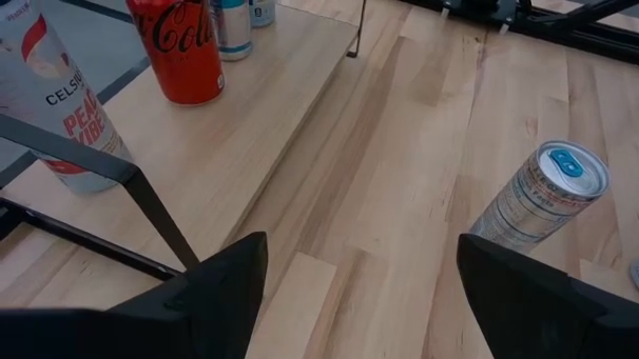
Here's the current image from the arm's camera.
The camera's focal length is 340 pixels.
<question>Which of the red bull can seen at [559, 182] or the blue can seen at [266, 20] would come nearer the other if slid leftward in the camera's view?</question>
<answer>The red bull can.</answer>
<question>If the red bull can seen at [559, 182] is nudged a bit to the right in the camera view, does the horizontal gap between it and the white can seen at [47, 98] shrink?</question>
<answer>No.</answer>
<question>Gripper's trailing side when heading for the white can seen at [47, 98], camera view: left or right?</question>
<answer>Right.</answer>
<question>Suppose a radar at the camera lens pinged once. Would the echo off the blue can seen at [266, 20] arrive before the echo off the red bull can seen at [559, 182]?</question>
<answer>No.</answer>
